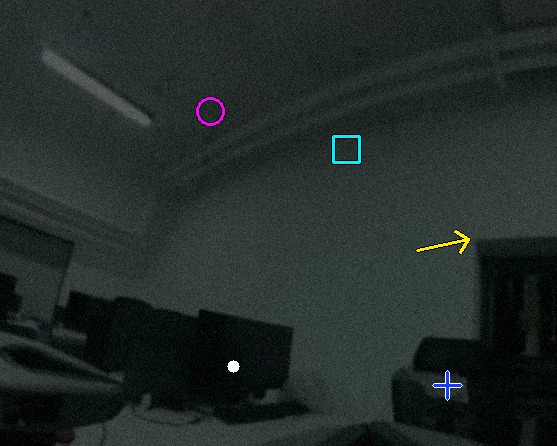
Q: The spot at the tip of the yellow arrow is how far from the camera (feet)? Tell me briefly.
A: Approximately 4.2 ft.
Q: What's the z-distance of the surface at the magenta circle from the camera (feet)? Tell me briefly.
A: The camera is 10.6 ft from the surface at the magenta circle.
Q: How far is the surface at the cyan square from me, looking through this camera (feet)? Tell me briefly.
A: Looks like 7.5 ft.
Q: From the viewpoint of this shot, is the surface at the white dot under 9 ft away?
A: Yes.
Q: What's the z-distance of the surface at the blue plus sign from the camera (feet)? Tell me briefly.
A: 2.8 ft.
